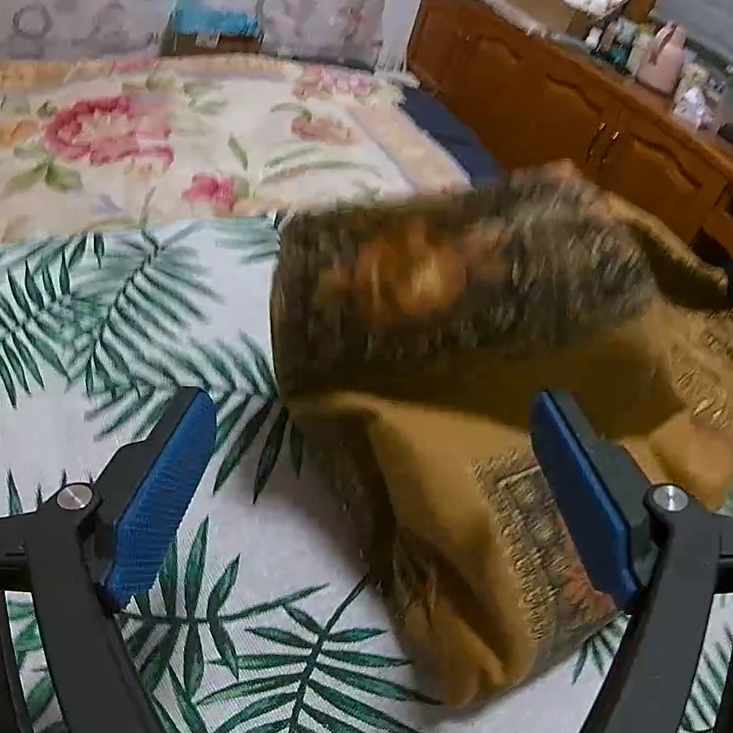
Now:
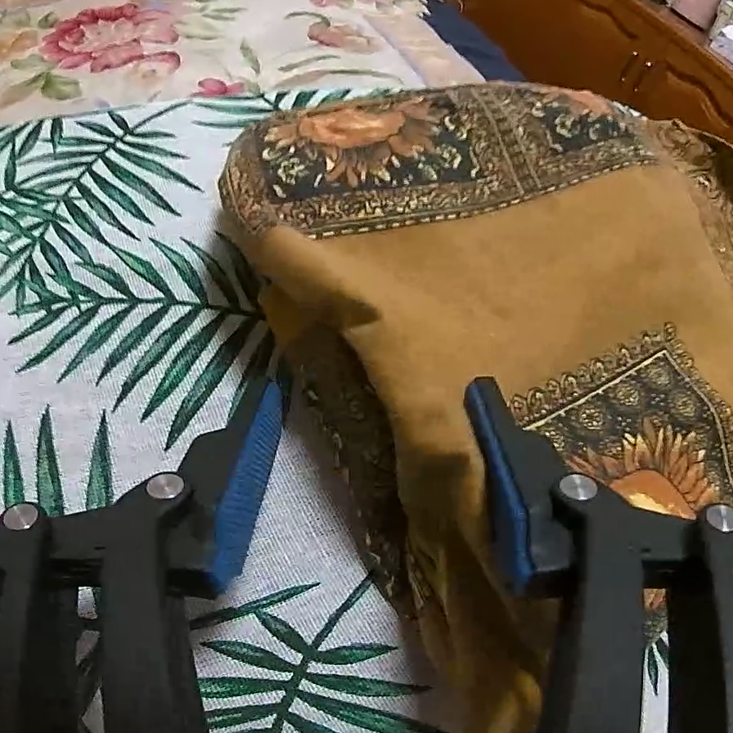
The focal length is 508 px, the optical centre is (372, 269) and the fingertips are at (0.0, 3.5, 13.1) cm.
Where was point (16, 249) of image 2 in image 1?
[81, 345]
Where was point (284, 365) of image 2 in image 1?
[295, 432]
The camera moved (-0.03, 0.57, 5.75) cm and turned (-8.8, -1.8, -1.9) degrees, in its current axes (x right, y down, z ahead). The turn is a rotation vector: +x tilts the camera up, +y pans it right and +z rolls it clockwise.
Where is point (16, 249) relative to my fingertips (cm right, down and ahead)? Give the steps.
Same point in image 1: (81, 345)
Lens distortion: too large to triangulate
Estimated depth ≈ 14.1 cm
Right of the camera ≈ -12.0 cm
Down from the camera ≈ -0.7 cm
Offset = (right, down, depth) − fingertips = (-12.0, -0.7, 14.1) − (0.0, 3.5, 13.1) = (-12.0, -4.2, 1.0) cm
Is that point where the fingertips would close? no
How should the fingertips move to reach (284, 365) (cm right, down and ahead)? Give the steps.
Same point in image 1: (295, 432)
Lens distortion: too large to triangulate
Estimated depth ≈ 14.6 cm
Right of the camera = (x − centre x) × depth / focal length = (284 − 372) × 14.6 / 508 = -2.5 cm
Down from the camera = (y − centre y) × depth / focal length = (365 − 269) × 14.6 / 508 = 2.8 cm
Offset = (right, down, depth) − fingertips = (-2.5, 2.8, 14.6) − (0.0, 3.5, 13.1) = (-2.5, -0.7, 1.5) cm
Is that point where the fingertips would close? no
